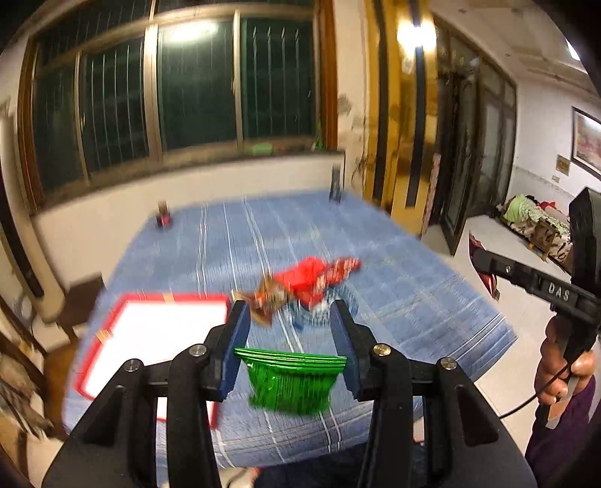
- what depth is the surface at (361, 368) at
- around 6.6cm
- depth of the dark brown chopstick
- No dark brown chopstick in view, so I can't say.
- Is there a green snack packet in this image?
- yes
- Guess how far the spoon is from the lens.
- I can't see the spoon here.
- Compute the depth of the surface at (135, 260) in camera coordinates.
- around 58.0cm
